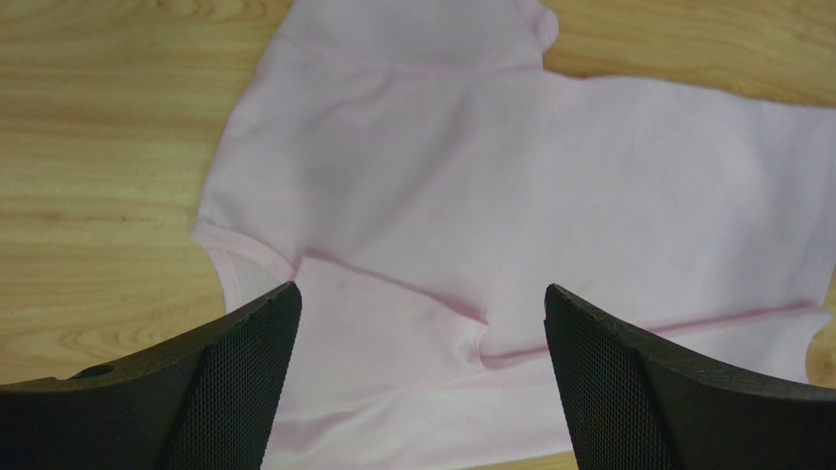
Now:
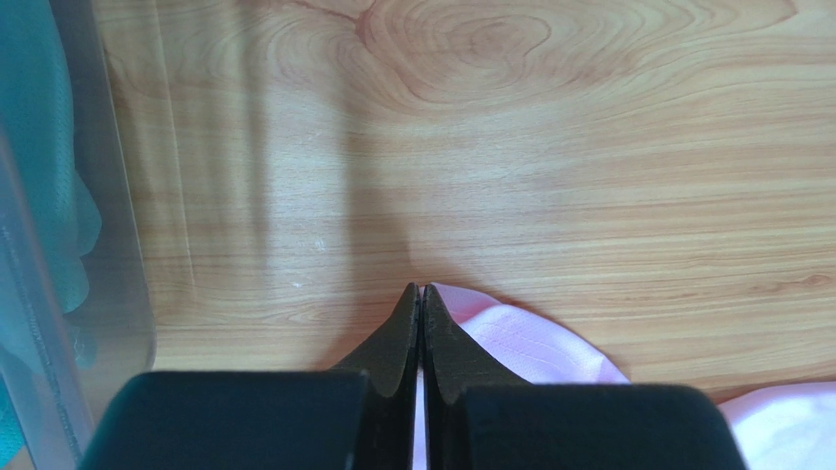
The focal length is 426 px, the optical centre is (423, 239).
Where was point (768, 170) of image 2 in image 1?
out of view
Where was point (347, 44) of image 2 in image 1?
out of view
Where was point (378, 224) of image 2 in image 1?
out of view
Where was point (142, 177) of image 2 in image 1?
out of view
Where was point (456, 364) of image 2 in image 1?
on the gripper
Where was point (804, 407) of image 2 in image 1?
[671, 103]
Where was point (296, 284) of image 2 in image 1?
out of view
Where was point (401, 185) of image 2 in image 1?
out of view
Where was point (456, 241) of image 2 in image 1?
out of view
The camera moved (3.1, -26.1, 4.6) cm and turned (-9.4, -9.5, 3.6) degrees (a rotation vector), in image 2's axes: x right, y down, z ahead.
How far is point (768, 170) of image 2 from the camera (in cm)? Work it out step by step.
Match in image 1: out of view, so can't triangulate
Depth by eye ≈ 16.8 cm
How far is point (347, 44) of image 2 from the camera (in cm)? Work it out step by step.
Match in image 1: out of view, so can't triangulate
Depth by eye ≈ 13.3 cm
